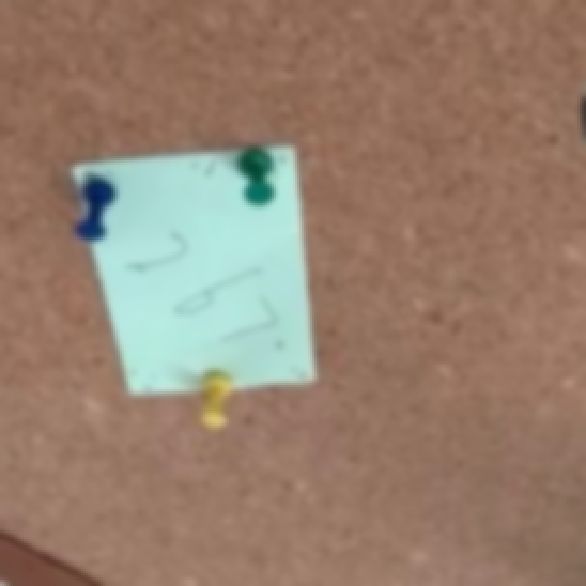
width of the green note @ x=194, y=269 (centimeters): 5.0
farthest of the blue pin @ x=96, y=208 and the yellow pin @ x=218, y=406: yellow pin
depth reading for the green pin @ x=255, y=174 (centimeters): 21.9
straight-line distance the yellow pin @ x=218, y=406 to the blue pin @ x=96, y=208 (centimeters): 6.6
